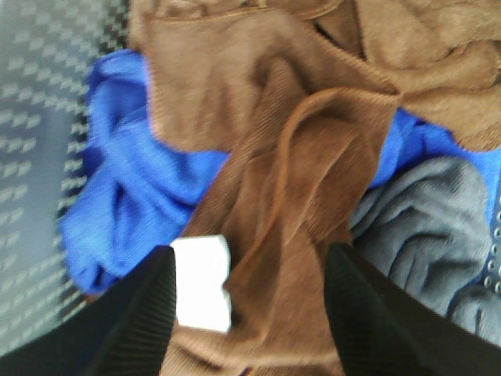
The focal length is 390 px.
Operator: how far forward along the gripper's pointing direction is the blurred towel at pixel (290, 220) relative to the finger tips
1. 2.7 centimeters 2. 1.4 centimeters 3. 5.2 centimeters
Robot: 3
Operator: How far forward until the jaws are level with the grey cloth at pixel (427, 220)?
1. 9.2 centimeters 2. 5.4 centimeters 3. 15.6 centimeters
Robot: 1
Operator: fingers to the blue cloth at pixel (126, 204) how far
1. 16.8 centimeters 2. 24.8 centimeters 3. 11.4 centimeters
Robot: 3
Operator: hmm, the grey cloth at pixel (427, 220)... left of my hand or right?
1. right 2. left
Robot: 1
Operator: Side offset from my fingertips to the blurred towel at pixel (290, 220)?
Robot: Right 1.9 centimeters.
